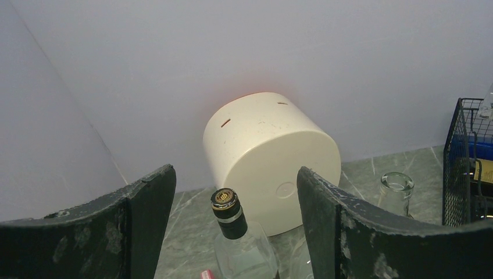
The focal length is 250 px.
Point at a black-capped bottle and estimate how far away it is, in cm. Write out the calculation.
Location: (245, 256)
Opposite edges: (214, 241), (263, 230)
Apparent size = √((263 − 214)² + (241 − 230)²) = 50 px
True size ≈ 5.9 cm
Distance = focal length × true size / apparent size = 250 × 5.9 / 50 = 29.5 cm
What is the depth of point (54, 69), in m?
0.524
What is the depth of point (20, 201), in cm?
39.3
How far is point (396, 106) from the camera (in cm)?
58.0
